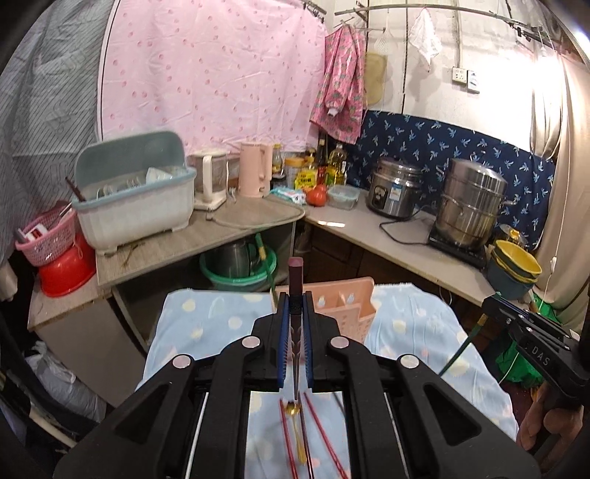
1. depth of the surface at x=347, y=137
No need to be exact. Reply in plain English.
Maybe 126cm.
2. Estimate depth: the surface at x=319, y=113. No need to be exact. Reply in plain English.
The camera is 111cm from the surface at x=319, y=113.
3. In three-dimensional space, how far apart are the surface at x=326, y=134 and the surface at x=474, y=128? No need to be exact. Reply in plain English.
~90cm
